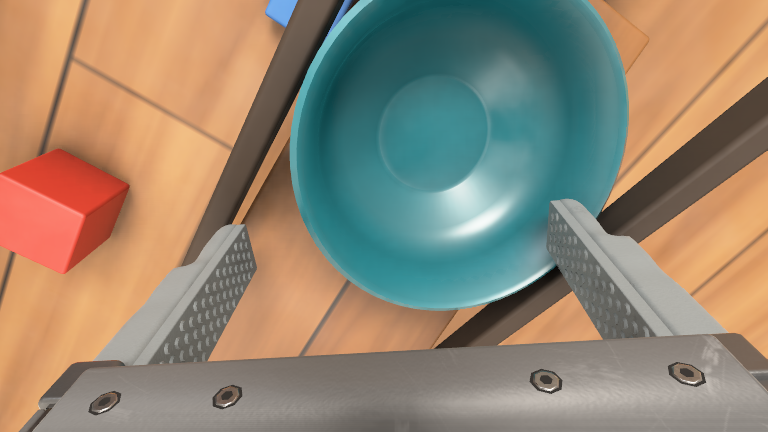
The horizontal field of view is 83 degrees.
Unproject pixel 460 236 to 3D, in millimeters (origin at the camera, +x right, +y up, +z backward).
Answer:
(33, -9, -185)

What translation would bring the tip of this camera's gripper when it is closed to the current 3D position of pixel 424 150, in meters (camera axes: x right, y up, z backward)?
(0.012, 0.034, -0.014)

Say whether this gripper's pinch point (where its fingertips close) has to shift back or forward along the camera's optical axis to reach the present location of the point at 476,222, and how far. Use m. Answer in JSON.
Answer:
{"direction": "forward", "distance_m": 0.022}

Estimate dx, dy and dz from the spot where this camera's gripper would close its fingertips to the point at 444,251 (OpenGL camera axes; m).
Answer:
(0.021, -0.007, -0.018)

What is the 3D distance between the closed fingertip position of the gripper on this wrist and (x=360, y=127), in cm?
4.3

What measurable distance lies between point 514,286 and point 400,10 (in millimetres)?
105

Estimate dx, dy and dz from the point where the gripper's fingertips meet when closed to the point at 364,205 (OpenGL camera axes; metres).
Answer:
(-0.012, 0.012, -0.009)

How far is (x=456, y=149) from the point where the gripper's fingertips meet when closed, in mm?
47

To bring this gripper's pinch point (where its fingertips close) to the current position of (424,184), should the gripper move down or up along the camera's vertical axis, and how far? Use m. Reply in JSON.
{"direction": "up", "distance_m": 0.021}

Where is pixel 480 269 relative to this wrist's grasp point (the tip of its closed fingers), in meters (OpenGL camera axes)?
(0.034, -0.014, -0.010)

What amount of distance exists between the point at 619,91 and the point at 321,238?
0.110 metres

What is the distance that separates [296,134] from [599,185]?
110 millimetres

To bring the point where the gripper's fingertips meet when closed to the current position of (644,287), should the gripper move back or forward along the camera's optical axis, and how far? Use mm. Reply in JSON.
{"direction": "back", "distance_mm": 59}

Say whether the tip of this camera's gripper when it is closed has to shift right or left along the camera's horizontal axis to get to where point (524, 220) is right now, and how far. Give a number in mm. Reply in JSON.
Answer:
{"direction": "right", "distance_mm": 53}

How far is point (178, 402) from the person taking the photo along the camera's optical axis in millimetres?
70

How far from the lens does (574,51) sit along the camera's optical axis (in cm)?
14.8

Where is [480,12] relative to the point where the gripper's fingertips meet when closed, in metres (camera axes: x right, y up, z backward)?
(0.029, 0.078, 0.014)

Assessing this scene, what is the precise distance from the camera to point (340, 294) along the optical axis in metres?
0.204

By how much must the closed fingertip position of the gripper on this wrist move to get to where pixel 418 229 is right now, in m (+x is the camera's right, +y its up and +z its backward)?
(0.010, 0.002, -0.019)

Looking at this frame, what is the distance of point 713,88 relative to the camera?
23.5 cm
